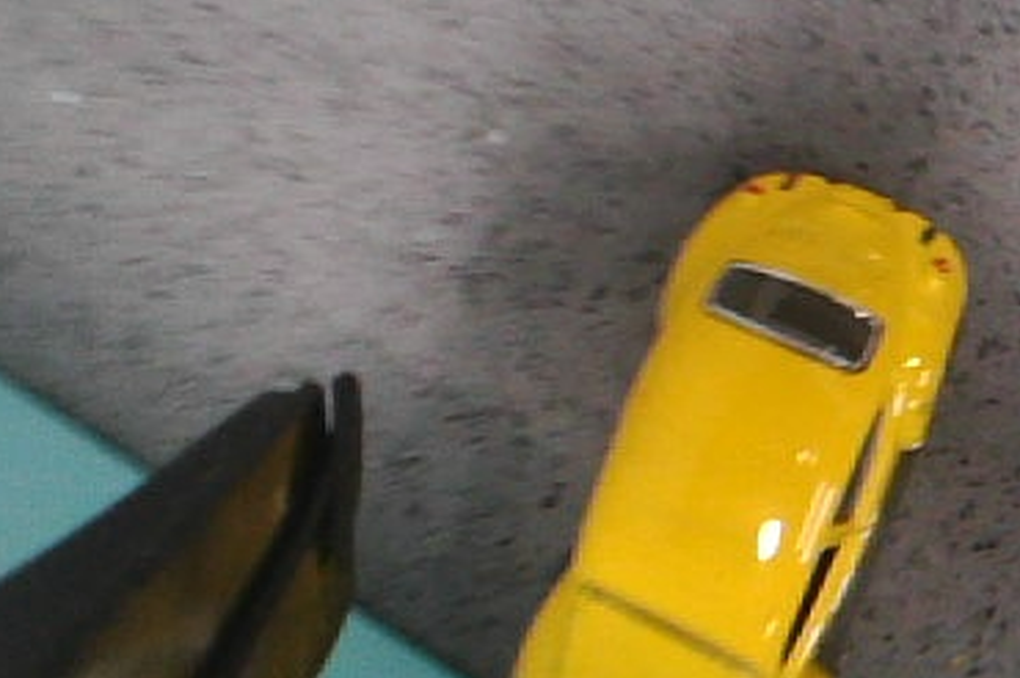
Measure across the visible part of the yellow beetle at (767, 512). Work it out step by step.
Actual span ≈ 4.0 cm
Opposite edges: (610, 449), (861, 550)
Span in pixels = √((861 - 610)² + (550 - 449)²) = 271 px
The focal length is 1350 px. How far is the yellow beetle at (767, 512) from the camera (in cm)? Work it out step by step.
Depth = focal length × actual span / span in pixels = 1350 × 4.0 / 271 = 19.9 cm
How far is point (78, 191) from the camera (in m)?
0.27
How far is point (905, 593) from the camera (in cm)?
22.3
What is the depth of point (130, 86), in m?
0.27
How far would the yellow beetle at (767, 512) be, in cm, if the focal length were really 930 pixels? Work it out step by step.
Depth = focal length × actual span / span in pixels = 930 × 4.0 / 271 = 13.7 cm
